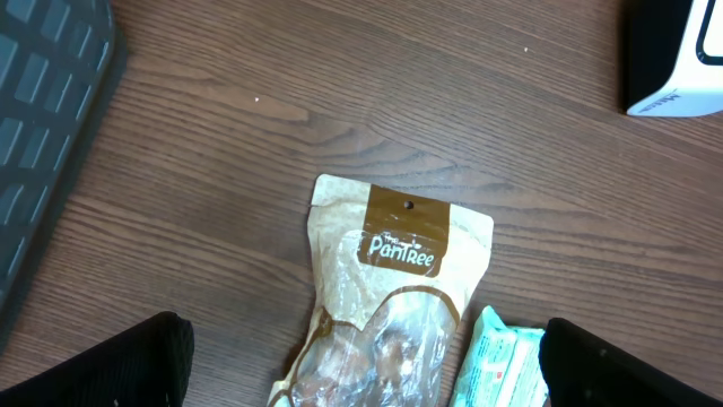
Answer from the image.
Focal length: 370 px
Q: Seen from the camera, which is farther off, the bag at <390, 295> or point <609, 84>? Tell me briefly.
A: Point <609, 84>, it's more distant.
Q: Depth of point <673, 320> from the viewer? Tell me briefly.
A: It's roughly 332 mm from the lens.
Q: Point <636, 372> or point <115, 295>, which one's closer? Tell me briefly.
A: I'd say point <636, 372>.
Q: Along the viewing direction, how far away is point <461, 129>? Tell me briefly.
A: I'd estimate 318 mm.
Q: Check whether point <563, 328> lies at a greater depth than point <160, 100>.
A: no
